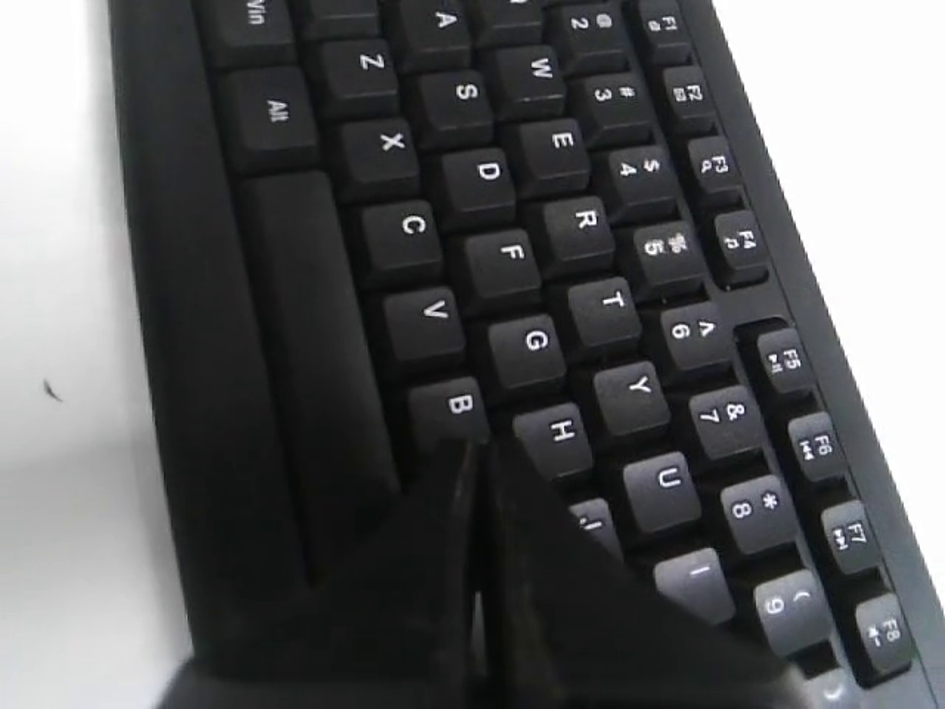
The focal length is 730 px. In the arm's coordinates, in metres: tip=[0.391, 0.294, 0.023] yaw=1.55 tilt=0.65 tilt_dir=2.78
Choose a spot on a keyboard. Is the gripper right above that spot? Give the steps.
Keyboard: pixel (424, 222)
Going straight down, the gripper lands at: (456, 526)
Offset right in the picture ≈ -0.008 m
Offset up in the picture ≈ 0.060 m
Picture right, in the arm's axes = (cos(yaw), sin(yaw)) = (cos(1.55), sin(1.55)) = (0.021, 1.000)
Picture up, in the arm's axes = (-sin(yaw), cos(yaw)) = (-1.000, 0.021)
Move = offset right · picture right + offset up · picture up = -0.008 · (0.021, 1.000) + 0.060 · (-1.000, 0.021) = (-0.060, -0.007) m
Goal = tip + move = (0.391, 0.294) + (-0.060, -0.007) = (0.331, 0.287) m
Length of the move = √((-0.060)² + (-0.007)²) = 0.060 m
Lined up (within 0.02 m)? 0.060 ≥ 0.02, so no
